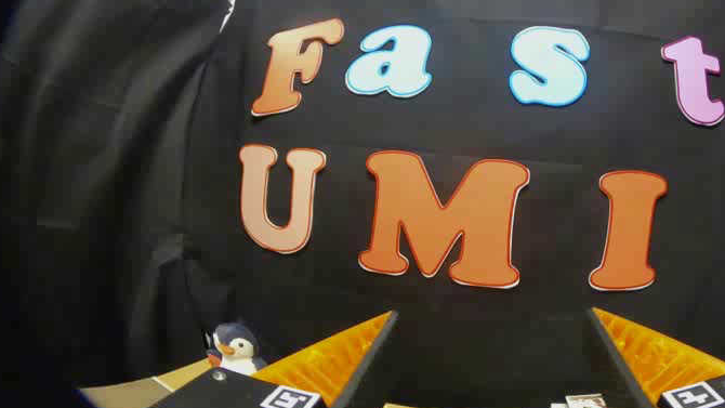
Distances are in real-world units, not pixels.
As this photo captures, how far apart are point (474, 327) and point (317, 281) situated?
394 mm

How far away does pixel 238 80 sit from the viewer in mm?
1103

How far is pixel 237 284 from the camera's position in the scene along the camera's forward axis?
1.026 meters

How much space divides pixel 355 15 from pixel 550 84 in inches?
24.33

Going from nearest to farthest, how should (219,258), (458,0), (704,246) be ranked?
(704,246), (458,0), (219,258)

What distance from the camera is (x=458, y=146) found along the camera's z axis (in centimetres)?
74.3

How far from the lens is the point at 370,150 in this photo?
0.833m

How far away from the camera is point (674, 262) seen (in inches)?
20.82

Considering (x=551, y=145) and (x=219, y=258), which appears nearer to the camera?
(x=551, y=145)

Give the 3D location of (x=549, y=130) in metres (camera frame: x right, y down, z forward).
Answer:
(0.390, -0.180, 0.662)

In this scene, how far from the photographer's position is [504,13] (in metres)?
0.729

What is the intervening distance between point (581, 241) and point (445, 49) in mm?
614

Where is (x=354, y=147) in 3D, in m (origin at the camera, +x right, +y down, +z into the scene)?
(-0.023, -0.152, 0.852)

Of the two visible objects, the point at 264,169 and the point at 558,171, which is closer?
the point at 558,171

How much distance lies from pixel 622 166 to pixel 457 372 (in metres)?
0.648

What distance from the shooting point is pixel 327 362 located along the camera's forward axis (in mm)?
116

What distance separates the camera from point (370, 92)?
851 mm

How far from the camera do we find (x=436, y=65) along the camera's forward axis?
0.784m

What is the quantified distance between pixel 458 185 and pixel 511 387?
542 millimetres

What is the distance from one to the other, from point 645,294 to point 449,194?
1.653 feet

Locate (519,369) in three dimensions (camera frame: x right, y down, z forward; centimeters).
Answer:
(30.1, 42.9, 64.7)

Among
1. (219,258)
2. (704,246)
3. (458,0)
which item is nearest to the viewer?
(704,246)
